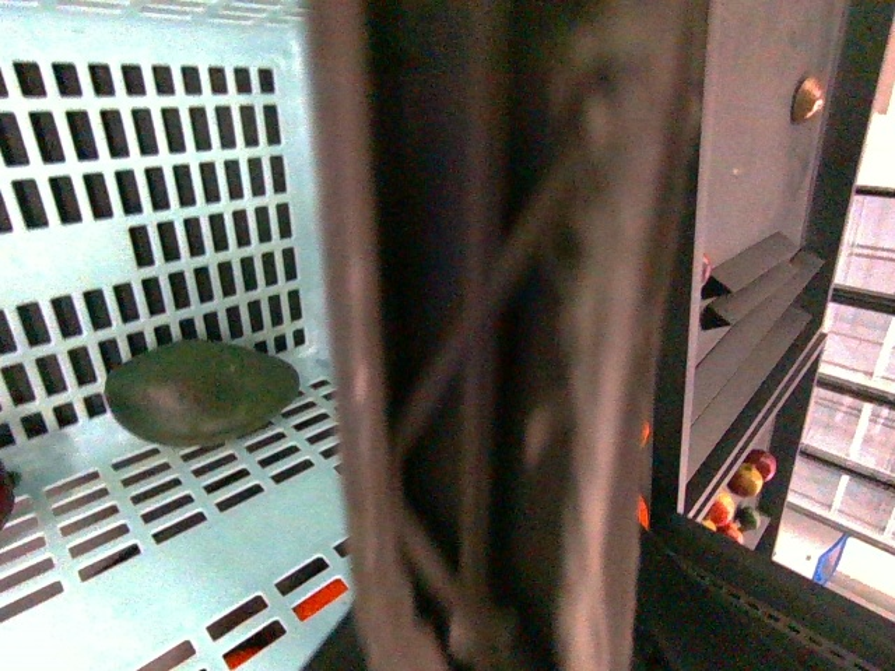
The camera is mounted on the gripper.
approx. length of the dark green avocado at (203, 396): 9.9 centimeters
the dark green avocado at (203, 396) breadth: 5.6 centimeters
